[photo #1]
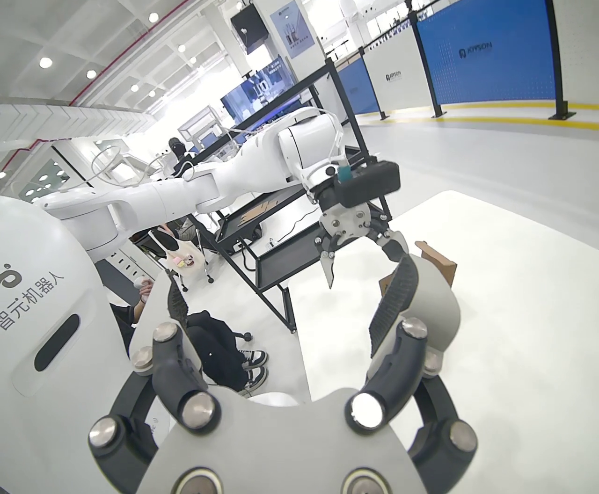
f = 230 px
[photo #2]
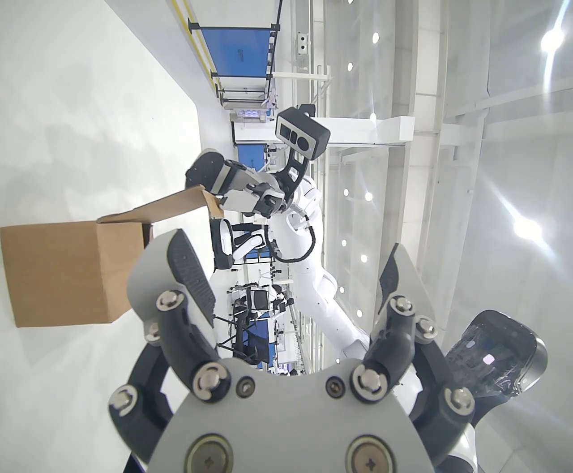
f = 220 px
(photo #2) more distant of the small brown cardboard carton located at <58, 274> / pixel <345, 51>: pixel <345, 51>
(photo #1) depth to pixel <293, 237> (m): 1.39
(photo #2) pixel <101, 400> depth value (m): 0.23
